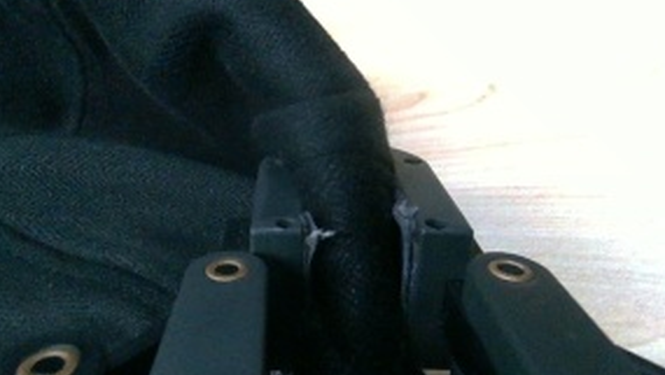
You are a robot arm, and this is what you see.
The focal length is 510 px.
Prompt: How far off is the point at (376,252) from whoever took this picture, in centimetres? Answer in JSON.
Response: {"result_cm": 8.6}

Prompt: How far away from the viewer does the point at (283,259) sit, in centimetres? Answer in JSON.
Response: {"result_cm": 8.0}

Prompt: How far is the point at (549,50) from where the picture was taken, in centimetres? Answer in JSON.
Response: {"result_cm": 24.4}

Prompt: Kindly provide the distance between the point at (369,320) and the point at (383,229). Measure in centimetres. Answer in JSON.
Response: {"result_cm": 1.5}

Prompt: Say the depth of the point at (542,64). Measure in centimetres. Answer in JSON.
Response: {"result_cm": 24.2}

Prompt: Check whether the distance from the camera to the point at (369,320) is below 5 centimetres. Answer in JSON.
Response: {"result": false}

